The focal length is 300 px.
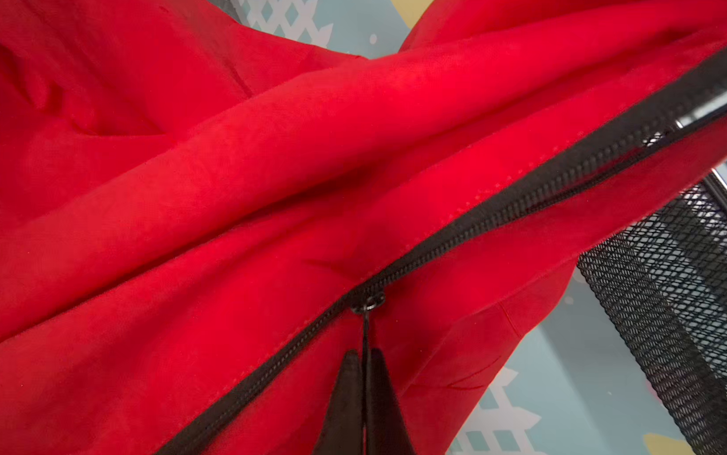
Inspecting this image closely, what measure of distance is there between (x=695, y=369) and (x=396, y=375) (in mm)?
227

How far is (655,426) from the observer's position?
1.202 ft

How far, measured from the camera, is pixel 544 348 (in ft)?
1.387

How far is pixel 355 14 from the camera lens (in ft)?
1.576

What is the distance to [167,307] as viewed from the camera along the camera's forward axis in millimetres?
94

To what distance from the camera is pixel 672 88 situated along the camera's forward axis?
0.221ft

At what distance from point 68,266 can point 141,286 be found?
0.019 meters

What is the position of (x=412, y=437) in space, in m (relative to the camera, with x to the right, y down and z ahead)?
(0.020, 0.080, 0.129)

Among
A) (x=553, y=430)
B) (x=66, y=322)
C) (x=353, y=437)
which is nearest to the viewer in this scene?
(x=353, y=437)

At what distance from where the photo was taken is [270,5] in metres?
0.590

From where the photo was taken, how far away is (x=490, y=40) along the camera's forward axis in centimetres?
8.0

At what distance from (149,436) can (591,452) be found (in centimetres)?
53.5

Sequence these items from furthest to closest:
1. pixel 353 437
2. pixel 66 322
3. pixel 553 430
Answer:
pixel 553 430 > pixel 66 322 > pixel 353 437

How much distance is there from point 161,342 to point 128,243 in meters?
0.030

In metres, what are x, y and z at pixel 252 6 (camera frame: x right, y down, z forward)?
(-0.242, -0.452, 0.620)

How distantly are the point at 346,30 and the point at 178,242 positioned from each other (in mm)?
522

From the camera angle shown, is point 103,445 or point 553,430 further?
point 553,430

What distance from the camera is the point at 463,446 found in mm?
535

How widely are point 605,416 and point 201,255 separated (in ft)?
1.689

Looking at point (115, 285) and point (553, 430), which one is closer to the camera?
point (115, 285)

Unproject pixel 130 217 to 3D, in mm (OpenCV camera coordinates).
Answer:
(-66, -3, 84)

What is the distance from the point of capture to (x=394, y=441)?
0.065 meters

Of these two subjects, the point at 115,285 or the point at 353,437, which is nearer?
the point at 353,437
